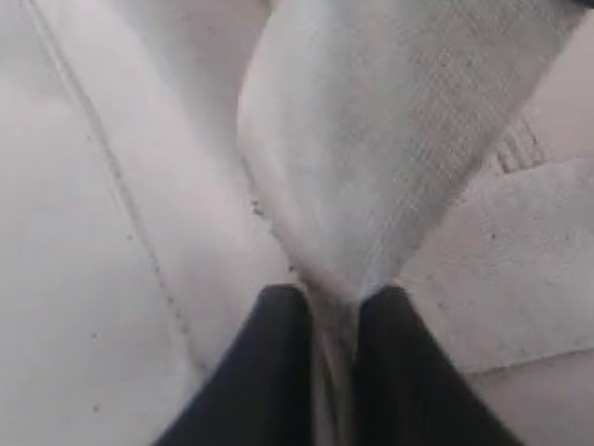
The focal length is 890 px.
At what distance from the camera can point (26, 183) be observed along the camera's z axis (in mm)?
201

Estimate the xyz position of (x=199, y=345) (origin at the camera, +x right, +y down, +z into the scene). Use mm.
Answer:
(-20, 25, 186)

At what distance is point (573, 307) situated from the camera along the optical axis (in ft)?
0.59

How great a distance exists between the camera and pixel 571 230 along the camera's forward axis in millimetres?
185

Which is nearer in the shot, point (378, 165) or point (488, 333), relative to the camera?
point (378, 165)

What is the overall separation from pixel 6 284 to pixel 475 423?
5.31 inches

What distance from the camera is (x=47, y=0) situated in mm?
210

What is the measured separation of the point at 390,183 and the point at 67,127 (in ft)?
0.35

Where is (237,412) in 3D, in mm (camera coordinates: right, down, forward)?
(-6, 18, 88)

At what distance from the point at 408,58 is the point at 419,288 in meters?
0.07

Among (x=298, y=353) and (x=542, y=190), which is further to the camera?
(x=542, y=190)

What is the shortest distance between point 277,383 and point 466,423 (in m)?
0.02

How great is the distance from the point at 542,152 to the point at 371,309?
9.4cm

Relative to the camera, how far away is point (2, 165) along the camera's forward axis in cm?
20.3

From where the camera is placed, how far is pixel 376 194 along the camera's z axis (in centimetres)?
12.0

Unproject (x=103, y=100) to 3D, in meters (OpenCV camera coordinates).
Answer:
(-0.044, -0.028, 0.203)

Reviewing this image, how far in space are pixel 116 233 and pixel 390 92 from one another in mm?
97

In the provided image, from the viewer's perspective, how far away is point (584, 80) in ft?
0.65

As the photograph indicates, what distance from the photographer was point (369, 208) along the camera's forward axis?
0.12 meters

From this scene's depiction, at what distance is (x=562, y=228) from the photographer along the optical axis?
185mm
